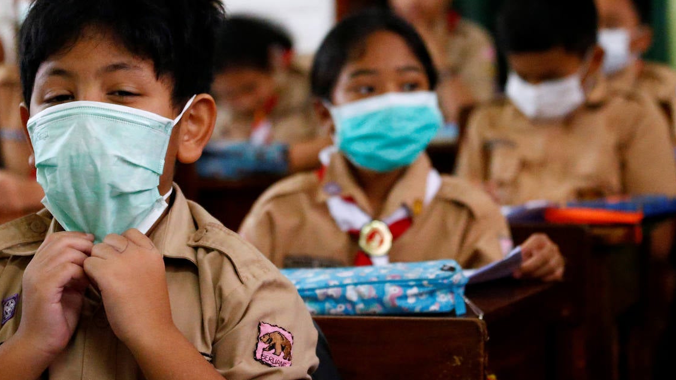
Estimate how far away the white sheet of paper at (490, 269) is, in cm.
161.2
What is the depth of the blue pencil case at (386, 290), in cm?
140.8
